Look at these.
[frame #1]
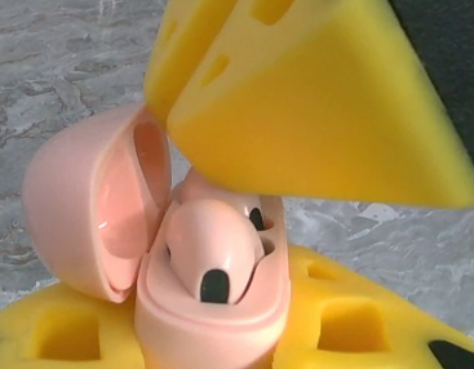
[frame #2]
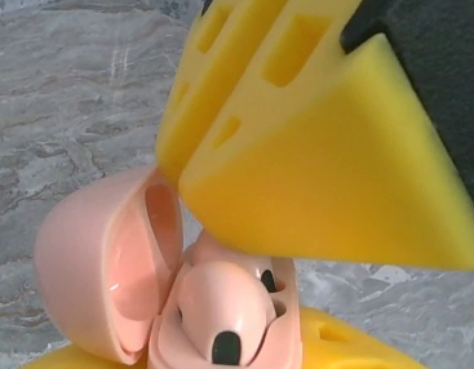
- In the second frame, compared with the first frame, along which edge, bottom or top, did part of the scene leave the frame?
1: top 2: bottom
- 2
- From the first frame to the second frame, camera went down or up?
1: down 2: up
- 2
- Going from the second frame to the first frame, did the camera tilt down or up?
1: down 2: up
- 1
